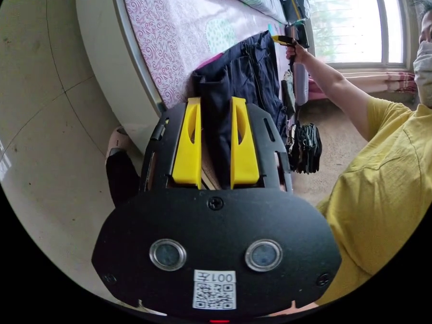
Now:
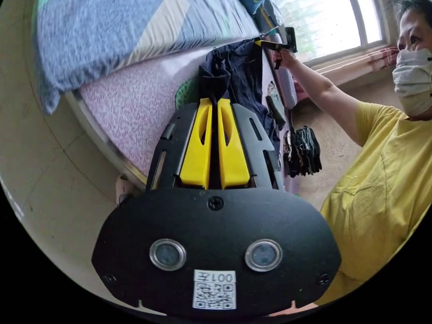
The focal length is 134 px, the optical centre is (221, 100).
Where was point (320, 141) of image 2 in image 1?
[323, 143]
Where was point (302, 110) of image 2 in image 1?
[310, 111]
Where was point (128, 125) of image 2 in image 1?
[154, 18]
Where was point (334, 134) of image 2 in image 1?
[336, 140]
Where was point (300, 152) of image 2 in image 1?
[301, 147]
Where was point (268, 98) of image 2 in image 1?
[284, 83]
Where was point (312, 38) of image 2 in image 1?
[334, 42]
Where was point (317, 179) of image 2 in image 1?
[311, 180]
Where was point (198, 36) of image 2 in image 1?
out of view
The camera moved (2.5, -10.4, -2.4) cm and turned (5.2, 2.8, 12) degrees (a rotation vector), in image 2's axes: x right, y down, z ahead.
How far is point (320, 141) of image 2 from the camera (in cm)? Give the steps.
Same point in image 1: (323, 143)
Lens distortion: too large to triangulate
Depth ~ 135.5 cm
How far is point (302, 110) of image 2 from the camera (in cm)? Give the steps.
Same point in image 1: (310, 111)
Lens distortion: too large to triangulate
Depth ~ 195.8 cm
